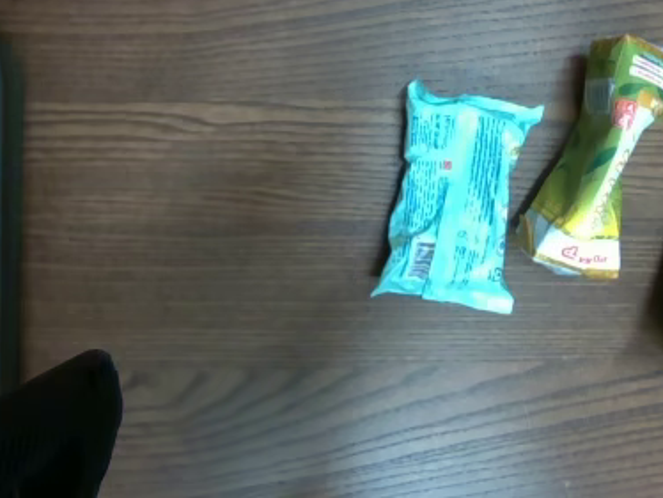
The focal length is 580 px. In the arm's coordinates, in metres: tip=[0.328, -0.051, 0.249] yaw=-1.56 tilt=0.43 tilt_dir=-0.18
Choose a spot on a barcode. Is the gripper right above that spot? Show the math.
Barcode: at (422, 252)
Going straight down, the gripper lands at: (372, 221)
Gap right in the image ≈ 0.028 m
Gap up in the image ≈ -0.014 m
Image right, in the arm's axes = (cos(yaw), sin(yaw)) = (cos(-1.56), sin(-1.56)) = (0.011, -1.000)
Image up, in the arm's axes = (-sin(yaw), cos(yaw)) = (1.000, 0.011)
Move = gap right * image right + gap up * image up = 0.028 * (0.011, -1.000) + (-0.014) * (1.000, 0.011) = (-0.014, -0.028) m
New position = tip + move = (0.328, -0.051) + (-0.014, -0.028) = (0.314, -0.079) m
Length of the move = sqrt((-0.014)^2 + (-0.028)^2) = 0.031 m
Lined up (within 0.02 m)? 0.031 >= 0.02, so no
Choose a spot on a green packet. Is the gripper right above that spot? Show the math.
Green packet: at (640, 80)
Going straight down, the gripper lands at: (372, 221)
Gap right in the image ≈ 0.135 m
Gap up in the image ≈ 0.081 m
Image right, in the arm's axes = (cos(yaw), sin(yaw)) = (cos(-1.56), sin(-1.56)) = (0.011, -1.000)
Image up, in the arm's axes = (-sin(yaw), cos(yaw)) = (1.000, 0.011)
Move = gap right * image right + gap up * image up = 0.135 * (0.011, -1.000) + 0.081 * (1.000, 0.011) = (0.082, -0.134) m
New position = tip + move = (0.328, -0.051) + (0.082, -0.134) = (0.410, -0.185) m
Length of the move = sqrt(0.082^2 + (-0.134)^2) = 0.157 m
Lined up (within 0.02 m)? 0.157 >= 0.02, so no
